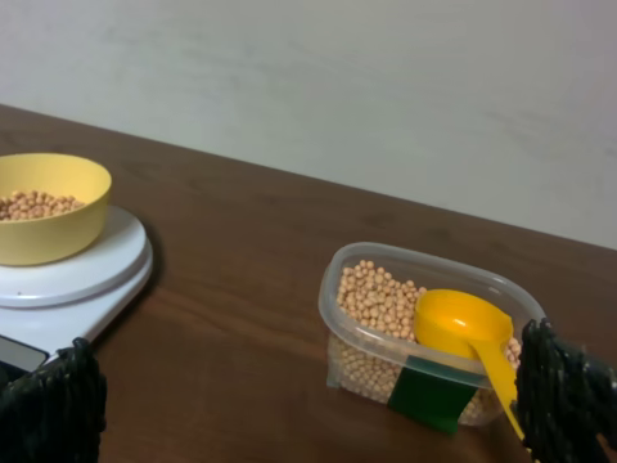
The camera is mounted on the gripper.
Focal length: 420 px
the spot at (411, 34) depth estimate: 52.1 cm
closest between the spot at (225, 148) and the spot at (611, 286): the spot at (611, 286)
far object the spot at (589, 322) vs the spot at (432, 36): the spot at (432, 36)
distance from the spot at (246, 212) to the spot at (163, 172): 14.5 cm
viewer distance to the spot at (246, 212): 50.8 cm
